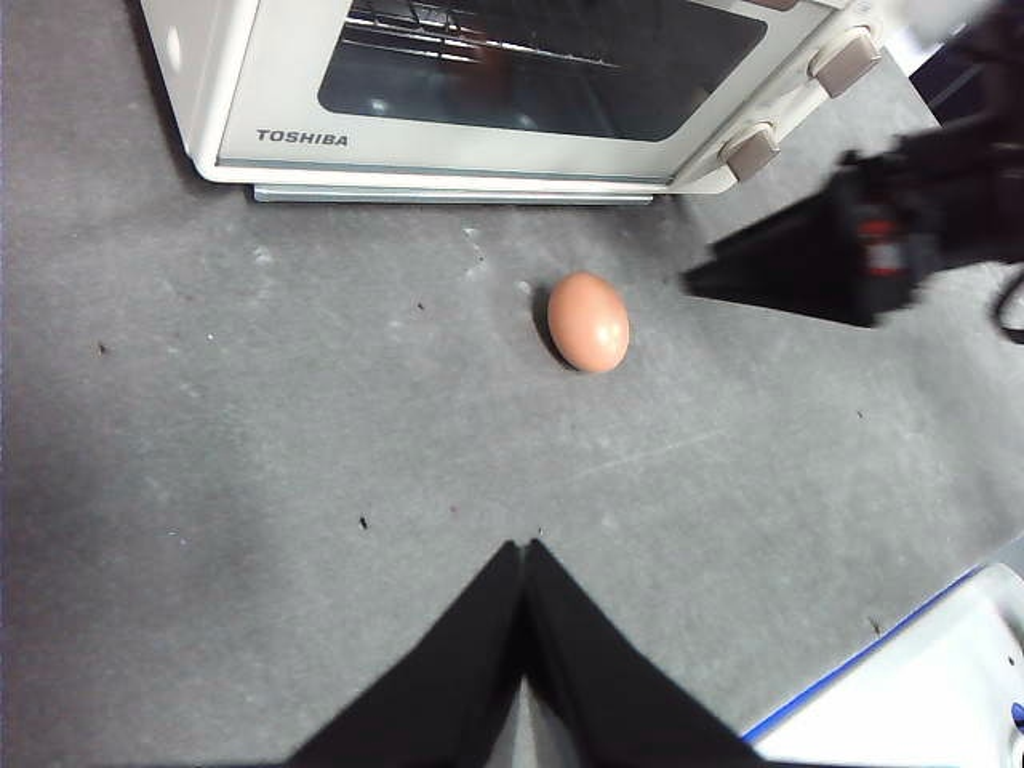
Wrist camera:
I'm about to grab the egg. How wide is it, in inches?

1.8 inches.

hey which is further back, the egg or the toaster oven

The egg.

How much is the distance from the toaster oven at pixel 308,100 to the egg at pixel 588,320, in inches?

7.0 inches.

